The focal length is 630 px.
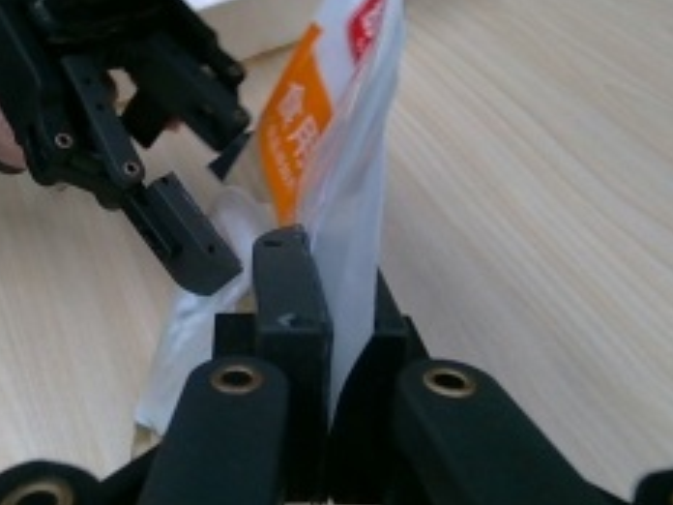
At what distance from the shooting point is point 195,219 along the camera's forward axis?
201 mm

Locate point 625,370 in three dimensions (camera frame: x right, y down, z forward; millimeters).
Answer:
(109, 45, 263)

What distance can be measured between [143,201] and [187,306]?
7.4cm

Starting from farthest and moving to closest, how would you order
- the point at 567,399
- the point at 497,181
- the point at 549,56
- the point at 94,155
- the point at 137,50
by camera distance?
the point at 549,56
the point at 497,181
the point at 567,399
the point at 137,50
the point at 94,155

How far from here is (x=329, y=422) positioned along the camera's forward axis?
0.266ft

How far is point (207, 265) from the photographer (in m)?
0.20

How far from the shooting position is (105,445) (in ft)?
0.78

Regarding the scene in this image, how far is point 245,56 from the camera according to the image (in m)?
0.38

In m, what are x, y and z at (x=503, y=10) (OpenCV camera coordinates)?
(0.104, -0.154, 0.414)

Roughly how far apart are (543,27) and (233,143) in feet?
0.82

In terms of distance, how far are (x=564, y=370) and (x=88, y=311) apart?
20.0cm

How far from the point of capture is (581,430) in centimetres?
24.7

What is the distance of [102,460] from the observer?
0.23m

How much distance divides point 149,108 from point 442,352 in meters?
0.15

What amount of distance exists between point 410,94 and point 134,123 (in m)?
0.17

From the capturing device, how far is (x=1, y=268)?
0.29 meters

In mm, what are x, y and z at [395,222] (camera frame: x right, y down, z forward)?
(27, -15, 307)

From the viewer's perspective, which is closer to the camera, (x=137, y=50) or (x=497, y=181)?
(x=137, y=50)

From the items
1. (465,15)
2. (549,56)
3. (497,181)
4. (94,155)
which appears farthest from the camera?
(465,15)

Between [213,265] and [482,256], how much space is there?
0.461ft

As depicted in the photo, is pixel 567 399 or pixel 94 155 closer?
pixel 94 155

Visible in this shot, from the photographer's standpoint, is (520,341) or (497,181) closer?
(520,341)

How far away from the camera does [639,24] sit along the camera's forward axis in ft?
1.32
